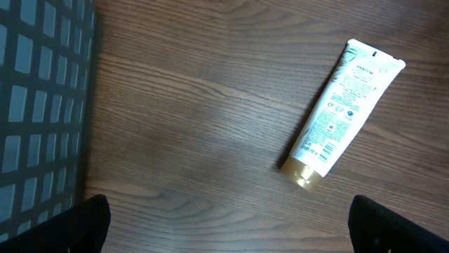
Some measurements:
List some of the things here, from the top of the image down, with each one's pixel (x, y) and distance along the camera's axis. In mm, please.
1. gray plastic basket: [49, 49]; 193 mm
2. white tube: [363, 73]; 288 mm

